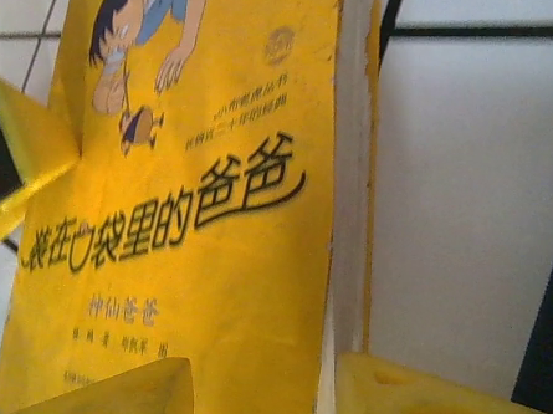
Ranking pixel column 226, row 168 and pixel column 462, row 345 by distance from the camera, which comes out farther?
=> Pixel column 226, row 168.
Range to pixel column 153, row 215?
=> About 13.8 centimetres.
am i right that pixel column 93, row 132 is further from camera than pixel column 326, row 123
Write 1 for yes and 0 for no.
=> 1
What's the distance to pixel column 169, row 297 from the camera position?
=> About 12.7 centimetres.
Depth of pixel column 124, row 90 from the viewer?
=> About 16.2 centimetres.
